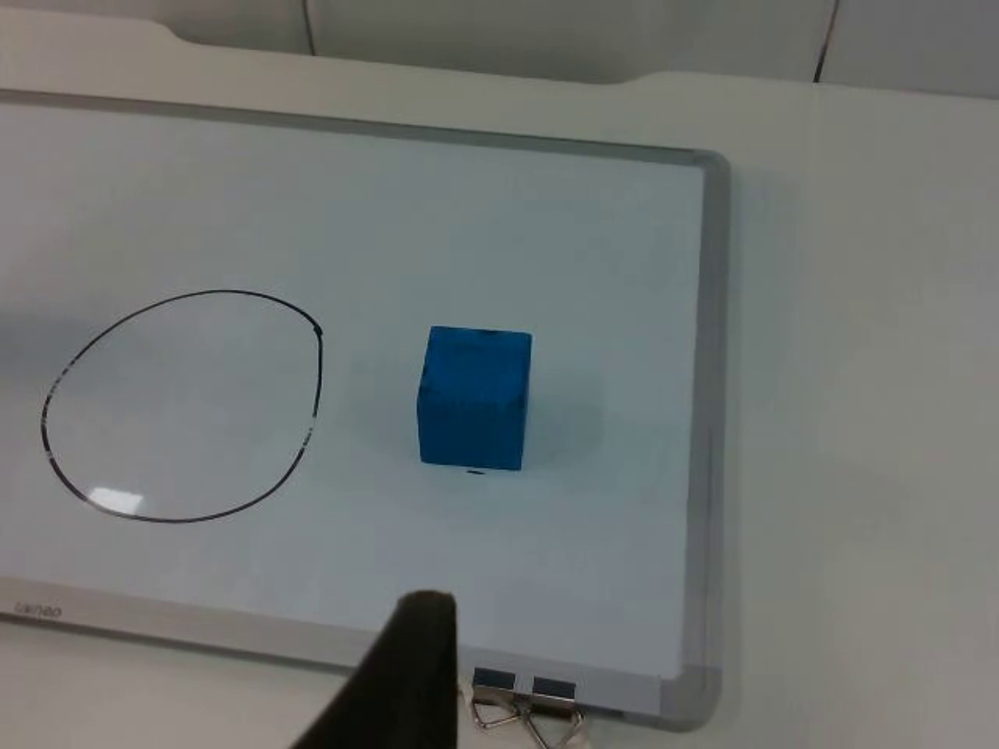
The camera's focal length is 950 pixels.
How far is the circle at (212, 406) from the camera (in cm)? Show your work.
True size ≈ 14.3 cm
Opposite edges: (42, 406), (319, 406)
Size in the image = 319 - 42 = 277 px
Depth = focal length · true size / size in the image = 950 · 14.3 / 277 = 49.0 cm
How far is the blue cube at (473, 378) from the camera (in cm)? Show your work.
True size ≈ 6.6 cm
Opposite edges: (467, 465), (477, 330)
Size in the image = √((477 - 467)² + (465 - 330)²) = 135 px
Depth = focal length · true size / size in the image = 950 · 6.6 / 135 = 46.4 cm
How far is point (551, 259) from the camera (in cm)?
56.8
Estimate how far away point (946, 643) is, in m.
0.412
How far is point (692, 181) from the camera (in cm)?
61.5
